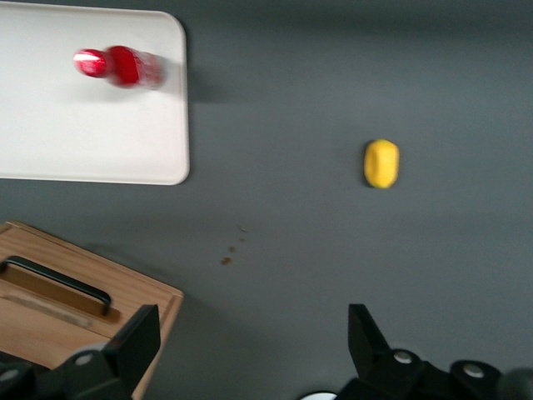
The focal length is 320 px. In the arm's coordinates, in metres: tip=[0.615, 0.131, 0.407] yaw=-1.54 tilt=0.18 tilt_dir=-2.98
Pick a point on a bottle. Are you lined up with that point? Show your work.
Bottle: pixel (127, 67)
Where the gripper would land: (259, 157)
Error right in the picture ≈ -0.152 m
Error up in the picture ≈ 0.139 m
Picture right, in the arm's axes = (cos(yaw), sin(yaw)) = (cos(-1.54), sin(-1.54)) = (0.031, -1.000)
Picture up, in the arm's axes = (-sin(yaw), cos(yaw)) = (1.000, 0.031)
Move = error right * picture right + error up * picture up = -0.152 * (0.031, -1.000) + 0.139 * (1.000, 0.031) = (0.134, 0.156) m
New position = tip + move = (0.615, 0.131) + (0.134, 0.156) = (0.749, 0.287) m
Distance to move = sqrt(0.134^2 + 0.156^2) = 0.206 m
Lined up (within 0.02 m)? 0.206 >= 0.02, so no
